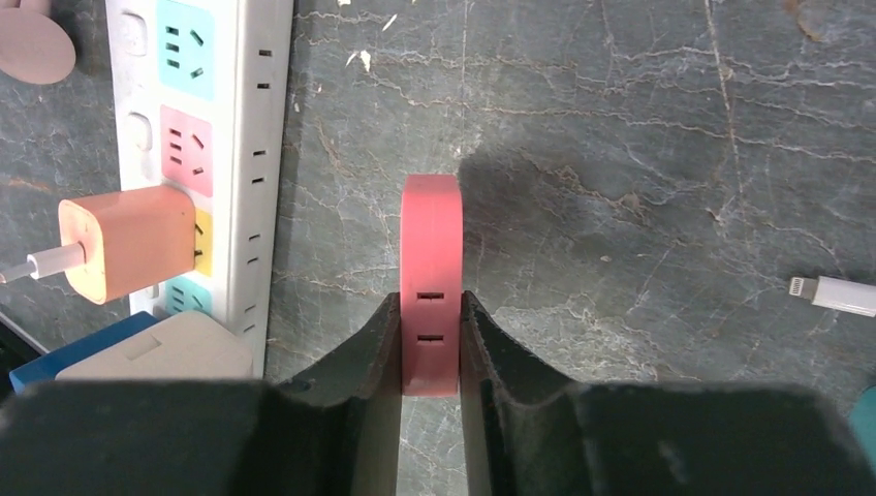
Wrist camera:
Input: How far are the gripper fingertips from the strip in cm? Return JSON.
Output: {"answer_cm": 10.7}
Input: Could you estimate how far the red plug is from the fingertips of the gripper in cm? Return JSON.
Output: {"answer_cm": 3.0}
